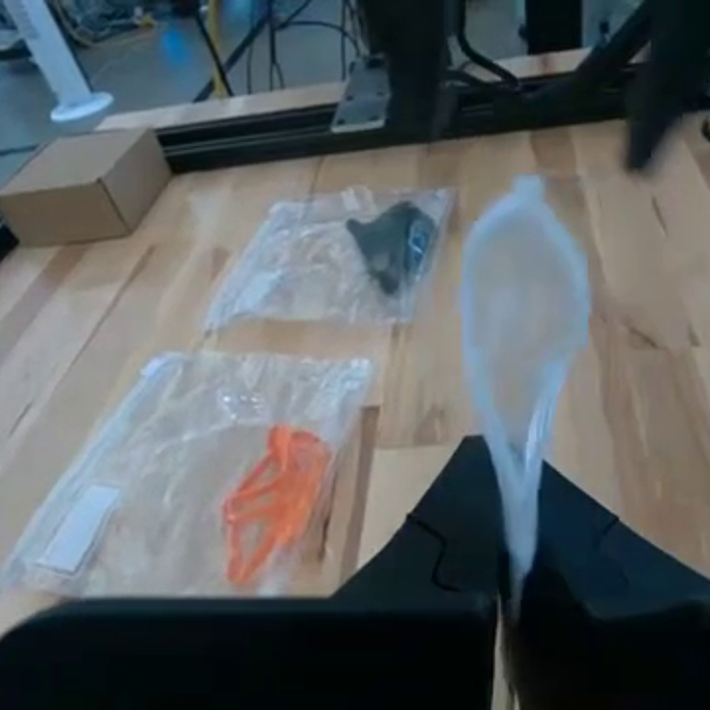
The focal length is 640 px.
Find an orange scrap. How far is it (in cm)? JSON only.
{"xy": [265, 511], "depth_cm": 31.1}
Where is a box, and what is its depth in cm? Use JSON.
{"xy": [81, 194], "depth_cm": 51.5}
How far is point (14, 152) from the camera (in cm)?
280.7
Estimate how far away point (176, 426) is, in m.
0.363
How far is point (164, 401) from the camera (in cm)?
38.0
